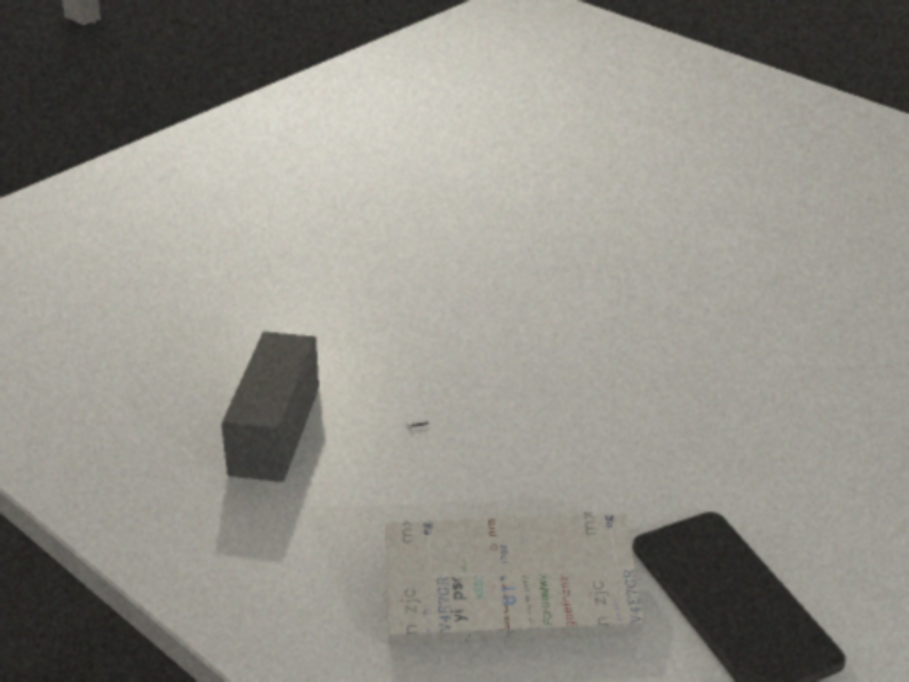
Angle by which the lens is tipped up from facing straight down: 53 deg
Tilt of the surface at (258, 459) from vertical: 0 deg
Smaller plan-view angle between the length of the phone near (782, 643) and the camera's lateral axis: 65 deg
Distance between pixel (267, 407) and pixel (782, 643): 39 cm
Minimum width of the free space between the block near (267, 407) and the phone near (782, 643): 26 cm
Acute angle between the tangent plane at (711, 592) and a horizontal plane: 0 deg
